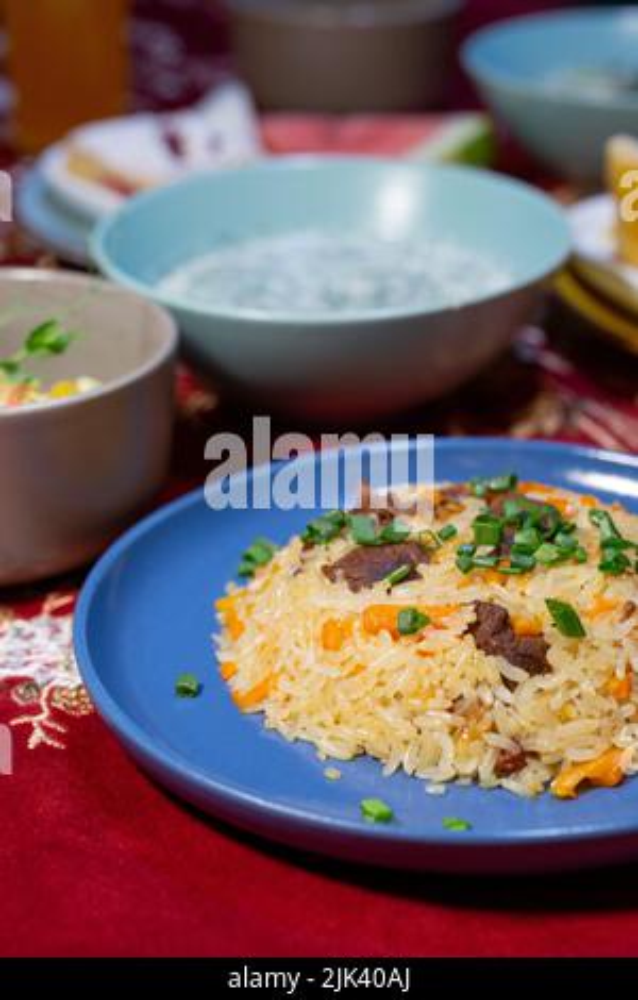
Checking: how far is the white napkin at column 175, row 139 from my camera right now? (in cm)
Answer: 105.5 centimeters
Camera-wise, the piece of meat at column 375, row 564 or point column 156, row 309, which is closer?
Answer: the piece of meat at column 375, row 564
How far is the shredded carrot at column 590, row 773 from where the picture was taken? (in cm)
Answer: 65.7 centimeters
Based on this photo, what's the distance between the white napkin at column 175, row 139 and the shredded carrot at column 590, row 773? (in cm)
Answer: 50.0 centimeters
